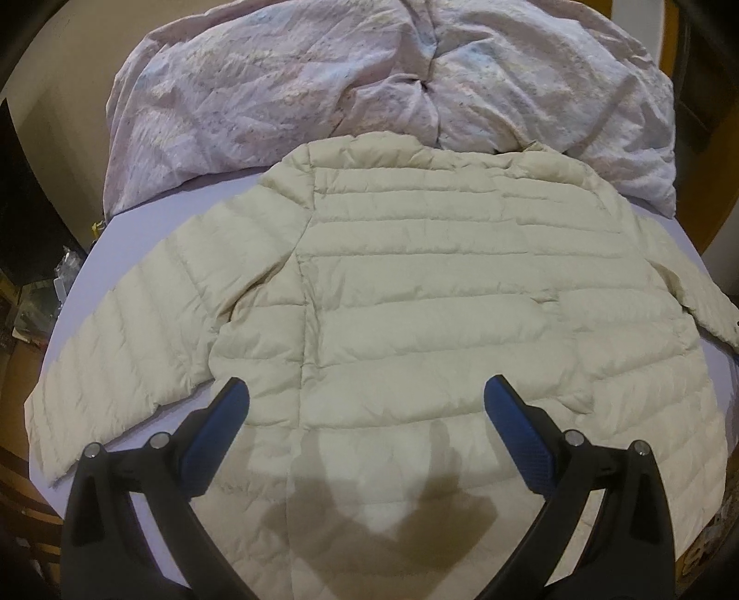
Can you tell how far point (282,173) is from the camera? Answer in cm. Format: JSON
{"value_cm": 27.4}
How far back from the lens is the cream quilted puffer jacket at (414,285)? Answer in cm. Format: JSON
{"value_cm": 20.6}
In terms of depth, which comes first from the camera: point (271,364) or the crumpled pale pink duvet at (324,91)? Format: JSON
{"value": "point (271,364)"}
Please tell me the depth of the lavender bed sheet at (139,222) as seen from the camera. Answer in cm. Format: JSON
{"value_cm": 31.5}
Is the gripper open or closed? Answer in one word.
Open
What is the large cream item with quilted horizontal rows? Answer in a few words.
A puffer jacket
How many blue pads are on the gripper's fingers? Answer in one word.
Two
